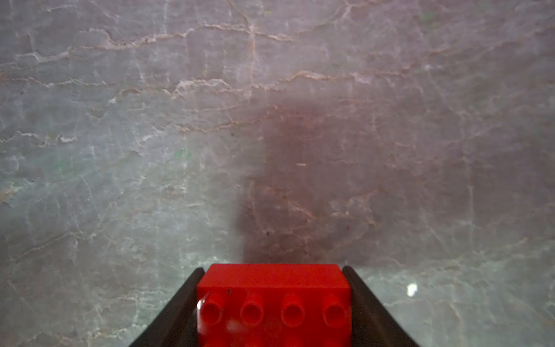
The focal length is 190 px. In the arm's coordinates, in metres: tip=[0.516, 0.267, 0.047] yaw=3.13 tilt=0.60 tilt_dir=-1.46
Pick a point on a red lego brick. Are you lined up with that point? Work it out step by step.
Red lego brick: pixel (273, 300)
Going straight down, the gripper lands at: (275, 280)
Error right in the picture ≈ 0.001 m
Error up in the picture ≈ 0.002 m
Picture right, in the arm's axes = (cos(yaw), sin(yaw)) = (cos(3.13), sin(3.13)) = (-1.000, 0.012)
Picture up, in the arm's axes = (-sin(yaw), cos(yaw)) = (-0.012, -1.000)
Move = error right × picture right + error up × picture up = 0.001 × (-1.000, 0.012) + 0.002 × (-0.012, -1.000) = (-0.001, -0.002) m
Goal = tip + move = (0.516, 0.267) + (-0.001, -0.002) = (0.515, 0.265) m
Length of the move = √((-0.001)² + (-0.002)²) = 0.002 m
Lined up (within 0.02 m)? 0.002 < 0.02, so yes
